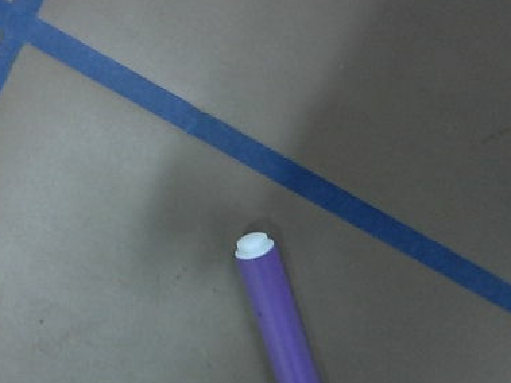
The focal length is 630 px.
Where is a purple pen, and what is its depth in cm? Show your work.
Position in the image: (258, 255)
Endpoints: (278, 380), (315, 368)
Apparent size = √((315 − 278)² + (380 − 368)²) = 39 px
Actual size ≈ 1.5 cm
Distance = focal length × actual size ÷ apparent size = 630 × 1.5 ÷ 39 = 24.2 cm
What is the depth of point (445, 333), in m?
0.247
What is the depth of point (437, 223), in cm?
23.8
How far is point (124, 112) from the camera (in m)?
0.230
